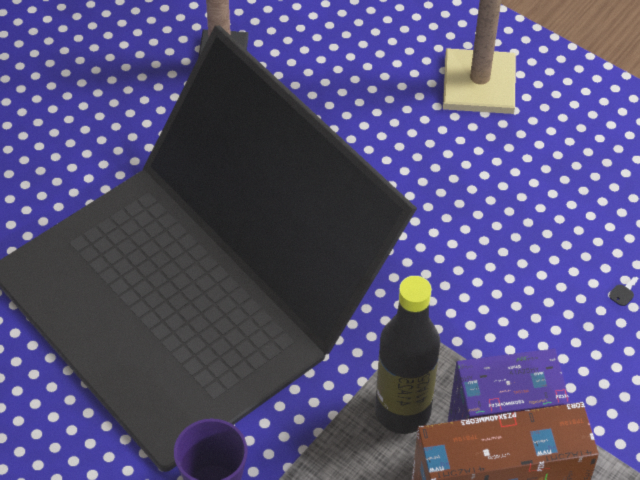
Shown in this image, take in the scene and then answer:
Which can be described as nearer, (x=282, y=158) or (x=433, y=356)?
(x=433, y=356)

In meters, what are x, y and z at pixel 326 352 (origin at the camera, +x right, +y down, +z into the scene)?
(0.007, 0.121, 1.804)

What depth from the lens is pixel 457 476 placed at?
1.510 m

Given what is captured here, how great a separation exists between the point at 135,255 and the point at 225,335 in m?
0.147

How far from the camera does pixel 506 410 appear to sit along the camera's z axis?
1.590m

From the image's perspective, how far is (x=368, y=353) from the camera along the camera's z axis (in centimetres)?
182.0

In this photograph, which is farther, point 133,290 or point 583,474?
point 133,290

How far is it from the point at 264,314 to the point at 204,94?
257mm

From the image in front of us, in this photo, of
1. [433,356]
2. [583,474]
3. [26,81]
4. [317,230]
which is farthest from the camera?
[26,81]

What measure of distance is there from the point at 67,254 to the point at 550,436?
62.3 cm

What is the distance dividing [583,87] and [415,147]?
0.228m

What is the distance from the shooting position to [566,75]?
6.731 ft

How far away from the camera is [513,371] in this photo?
161.4 centimetres

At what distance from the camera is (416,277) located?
1598 millimetres

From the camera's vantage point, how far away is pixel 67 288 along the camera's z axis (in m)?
1.850

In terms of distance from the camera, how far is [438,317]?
1.847m

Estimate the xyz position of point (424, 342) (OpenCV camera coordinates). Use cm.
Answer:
(10.2, 10.0, 163.7)
